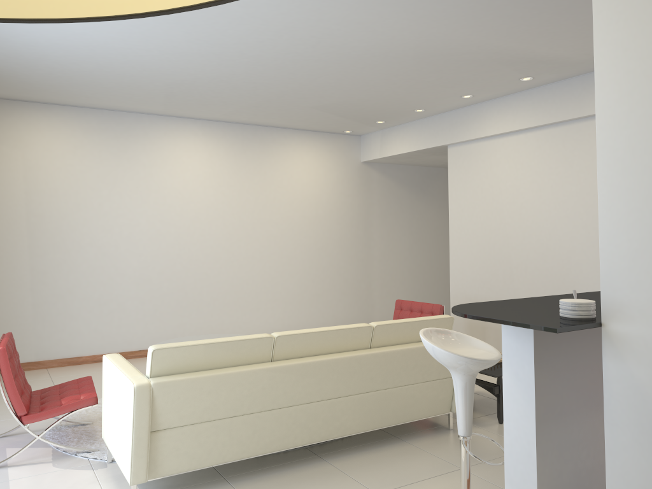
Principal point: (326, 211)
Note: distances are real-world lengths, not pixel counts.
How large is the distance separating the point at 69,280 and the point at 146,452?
4307mm

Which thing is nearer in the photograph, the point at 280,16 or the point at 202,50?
the point at 280,16

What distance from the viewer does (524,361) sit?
2.67 metres

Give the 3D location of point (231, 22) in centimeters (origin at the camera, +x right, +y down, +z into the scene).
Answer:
(-73, -145, 432)

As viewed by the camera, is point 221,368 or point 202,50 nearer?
point 221,368

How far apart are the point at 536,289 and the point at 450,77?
2.55 meters

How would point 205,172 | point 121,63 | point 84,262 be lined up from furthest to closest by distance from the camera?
point 205,172 → point 84,262 → point 121,63

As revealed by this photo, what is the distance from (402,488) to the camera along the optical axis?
3471 mm

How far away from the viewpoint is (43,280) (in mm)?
6749

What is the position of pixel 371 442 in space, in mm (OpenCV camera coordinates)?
(343, 1740, 4246)

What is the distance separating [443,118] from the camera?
298 inches

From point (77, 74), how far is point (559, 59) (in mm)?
4711

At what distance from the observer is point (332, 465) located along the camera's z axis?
12.6 ft

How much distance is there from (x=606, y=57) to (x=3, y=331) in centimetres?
677

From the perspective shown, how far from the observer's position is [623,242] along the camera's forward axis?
2.12 metres

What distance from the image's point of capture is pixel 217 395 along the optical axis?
3.38 m

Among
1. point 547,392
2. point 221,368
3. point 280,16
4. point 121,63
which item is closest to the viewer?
point 547,392

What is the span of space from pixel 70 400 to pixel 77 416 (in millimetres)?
921

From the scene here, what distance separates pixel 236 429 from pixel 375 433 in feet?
4.54

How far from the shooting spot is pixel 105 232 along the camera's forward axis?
281 inches

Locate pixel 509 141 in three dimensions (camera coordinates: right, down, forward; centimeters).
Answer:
(218, -84, 671)

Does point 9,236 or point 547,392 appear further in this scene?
point 9,236

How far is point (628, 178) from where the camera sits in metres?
2.11
